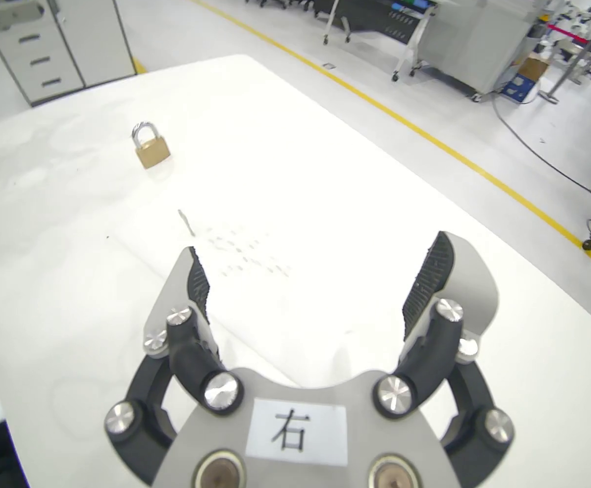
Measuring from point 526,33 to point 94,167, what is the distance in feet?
10.423

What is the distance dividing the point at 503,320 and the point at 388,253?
161mm

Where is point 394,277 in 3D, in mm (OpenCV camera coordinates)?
(123, 39, 294)

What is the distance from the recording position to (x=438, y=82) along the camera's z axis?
7.557 feet

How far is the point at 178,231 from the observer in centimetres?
29.4

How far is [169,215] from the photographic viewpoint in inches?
12.05

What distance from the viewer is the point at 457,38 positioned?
206.8cm

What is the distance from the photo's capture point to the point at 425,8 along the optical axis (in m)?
1.844

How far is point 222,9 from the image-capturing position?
2.802 m

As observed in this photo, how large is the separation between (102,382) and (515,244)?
1810 millimetres

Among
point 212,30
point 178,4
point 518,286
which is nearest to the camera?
point 518,286

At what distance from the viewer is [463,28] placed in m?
1.986

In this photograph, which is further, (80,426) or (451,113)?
(451,113)

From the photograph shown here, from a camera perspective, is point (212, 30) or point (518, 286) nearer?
point (518, 286)

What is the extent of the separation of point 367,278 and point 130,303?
0.885 feet

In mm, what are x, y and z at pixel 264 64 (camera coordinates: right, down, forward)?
(-290, -1699, 2063)

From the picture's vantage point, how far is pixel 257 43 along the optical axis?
89.85 inches
